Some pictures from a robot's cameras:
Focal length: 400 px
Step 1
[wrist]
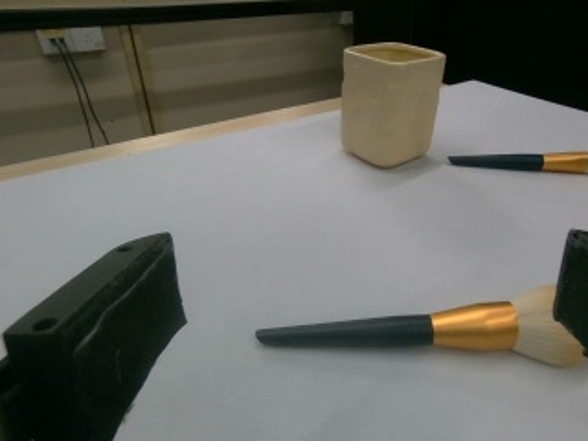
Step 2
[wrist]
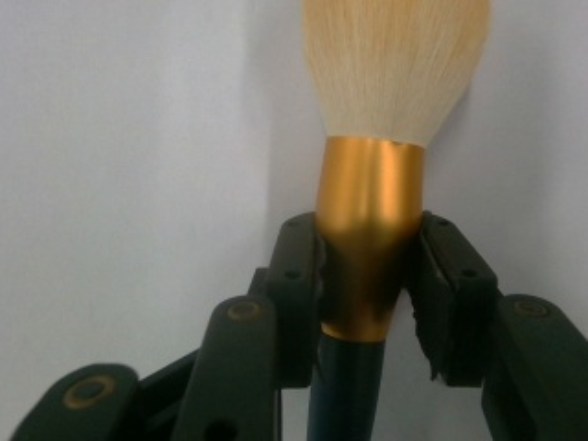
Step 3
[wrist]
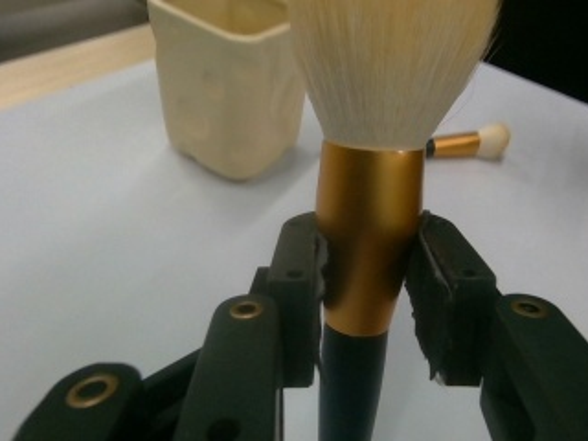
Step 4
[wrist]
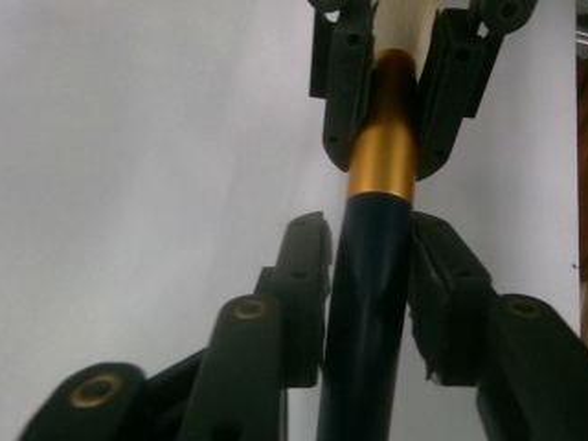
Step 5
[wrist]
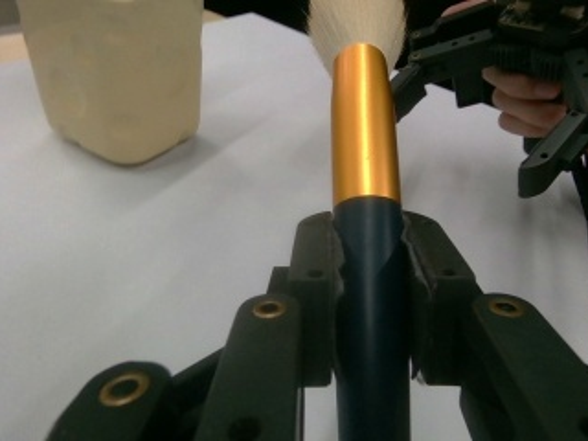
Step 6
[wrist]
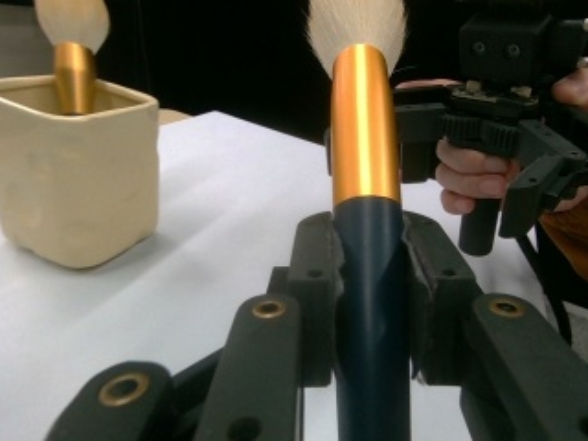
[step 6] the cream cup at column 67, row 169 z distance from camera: 238 millimeters
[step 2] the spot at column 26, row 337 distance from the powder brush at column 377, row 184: 103 millimeters
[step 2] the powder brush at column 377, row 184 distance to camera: 76 millimeters
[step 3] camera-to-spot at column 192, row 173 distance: 295 millimeters
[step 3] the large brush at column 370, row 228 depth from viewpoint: 80 millimeters
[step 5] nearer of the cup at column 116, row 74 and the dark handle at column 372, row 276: the dark handle
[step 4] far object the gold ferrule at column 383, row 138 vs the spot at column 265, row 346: the gold ferrule at column 383, row 138
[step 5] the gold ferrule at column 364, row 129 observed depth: 90 millimeters
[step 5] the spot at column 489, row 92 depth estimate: 251 millimeters
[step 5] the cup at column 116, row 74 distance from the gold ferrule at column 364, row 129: 192 millimeters
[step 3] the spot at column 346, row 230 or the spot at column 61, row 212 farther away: the spot at column 61, row 212
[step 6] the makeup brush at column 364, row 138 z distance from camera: 89 millimeters
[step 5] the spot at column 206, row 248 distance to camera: 237 millimeters
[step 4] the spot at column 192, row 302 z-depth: 149 millimeters
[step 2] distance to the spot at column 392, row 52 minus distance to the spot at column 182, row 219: -42 millimeters
